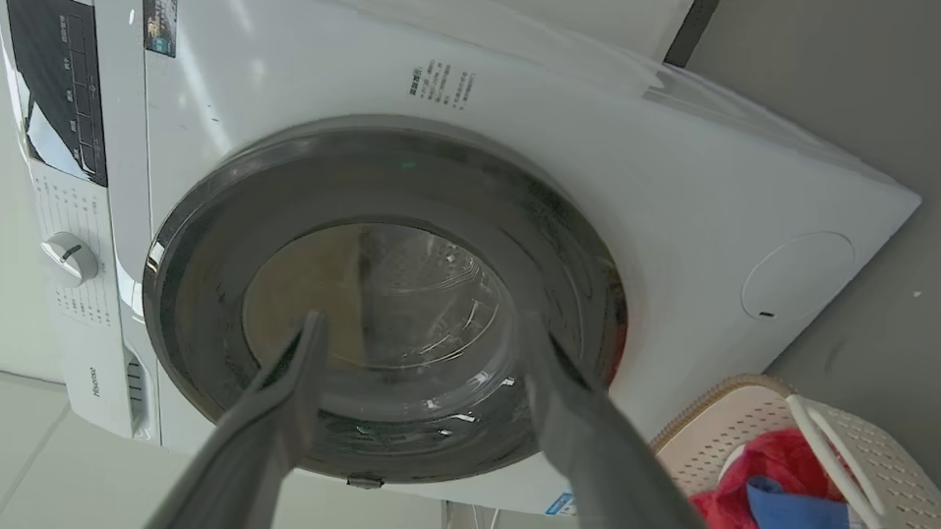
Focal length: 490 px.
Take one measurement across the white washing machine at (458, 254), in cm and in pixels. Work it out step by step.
Physical span ≈ 80.5 cm
Opposite edges: (31, 172), (808, 321)
Span in pixels = √((808 − 31)² + (321 − 172)²) = 791 px
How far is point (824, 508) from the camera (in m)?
0.401
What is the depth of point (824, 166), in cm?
41.1
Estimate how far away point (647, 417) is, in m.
0.608
